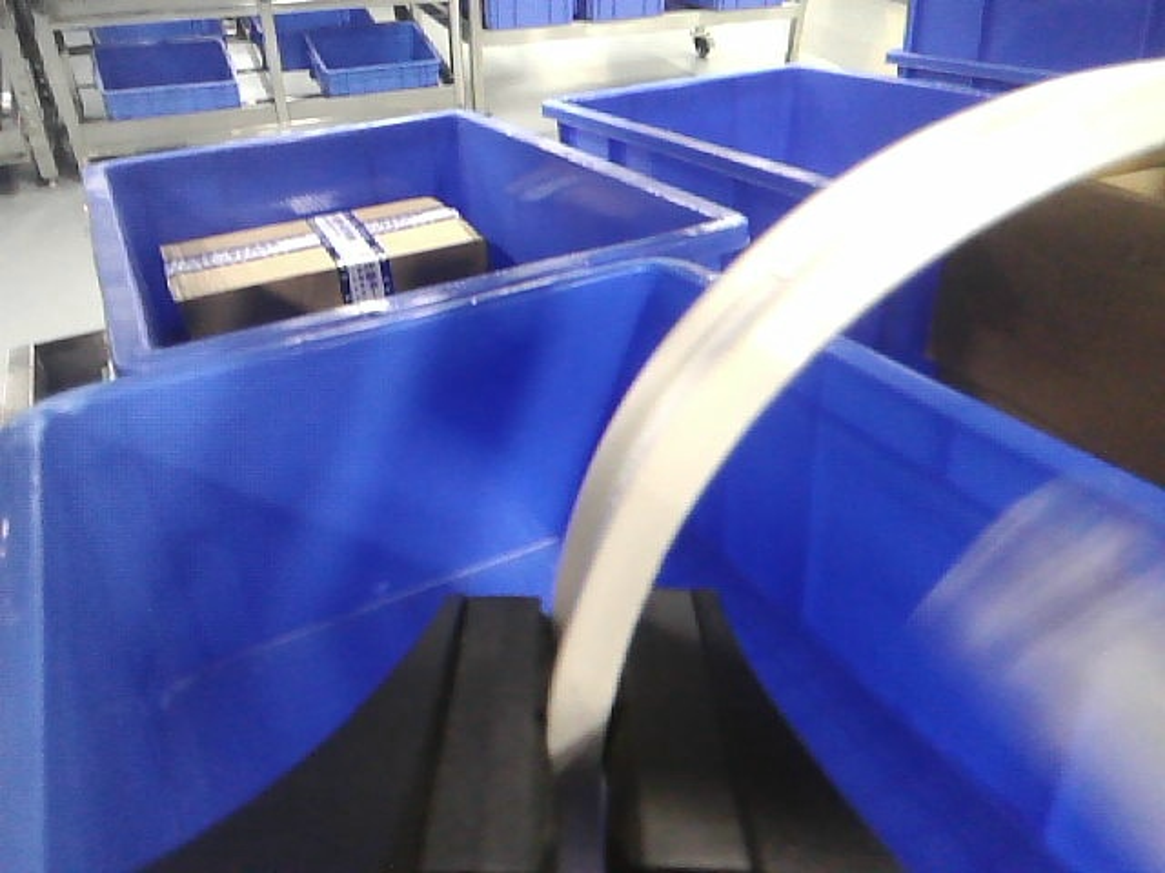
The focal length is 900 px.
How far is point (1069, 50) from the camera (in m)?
0.93
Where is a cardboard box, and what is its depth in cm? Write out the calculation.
Position in the image: (264, 273)
Edge pixels: (171, 293), (475, 233)
Apparent span = √((475 − 171)² + (293 − 233)²) = 310 px
Real span ≈ 24.5 cm
Distance from the camera = focal length × real span ÷ apparent span = 900 × 24.5 ÷ 310 = 71.1 cm
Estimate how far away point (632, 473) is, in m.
0.10
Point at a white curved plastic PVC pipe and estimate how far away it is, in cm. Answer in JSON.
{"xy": [940, 186], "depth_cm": 9.2}
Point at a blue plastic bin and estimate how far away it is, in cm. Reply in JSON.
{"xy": [552, 208], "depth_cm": 73.3}
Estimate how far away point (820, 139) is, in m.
1.00
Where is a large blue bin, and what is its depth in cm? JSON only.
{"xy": [237, 535], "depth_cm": 43.2}
